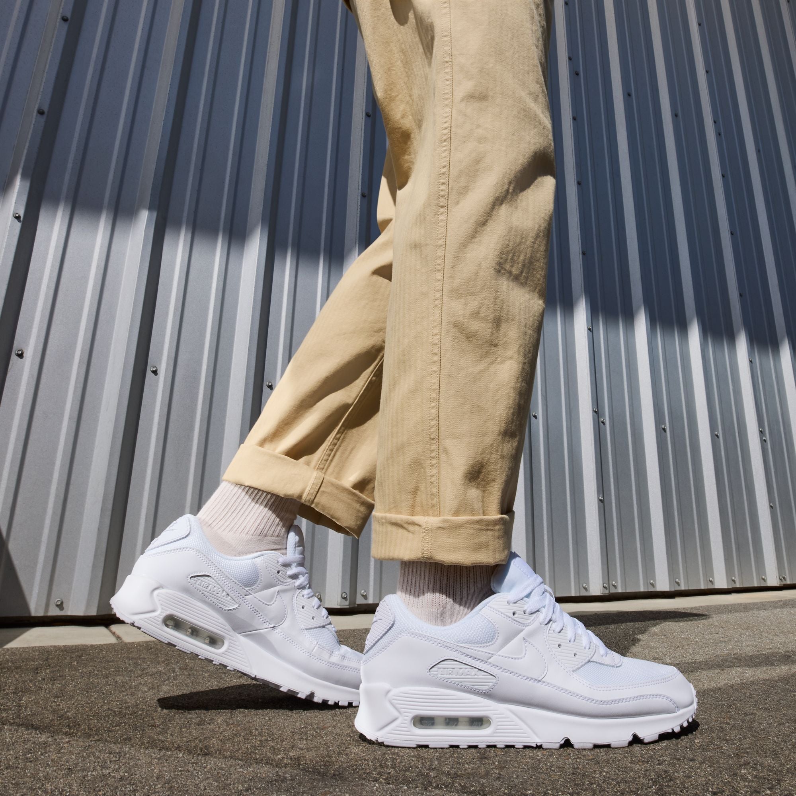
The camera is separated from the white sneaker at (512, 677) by 699mm.
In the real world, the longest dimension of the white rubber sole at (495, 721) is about 271mm.
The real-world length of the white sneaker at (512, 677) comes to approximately 283mm.
